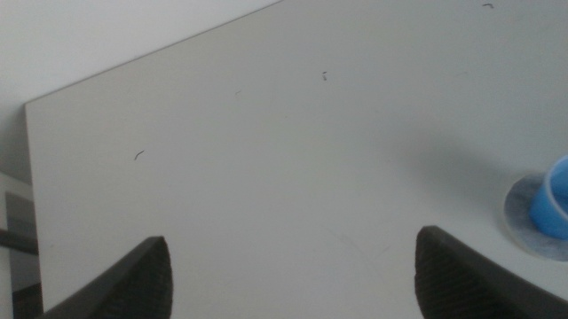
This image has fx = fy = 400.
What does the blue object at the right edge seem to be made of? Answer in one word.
Plastic

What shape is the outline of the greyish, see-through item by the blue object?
Its outline is round.

Quick one: depth of the spot at column 134, row 61, in millimetres? No need to be exact. Just the number.
569

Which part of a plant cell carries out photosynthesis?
The chloroplast

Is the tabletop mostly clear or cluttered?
Mostly clear

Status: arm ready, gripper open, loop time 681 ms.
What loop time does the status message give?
681 ms

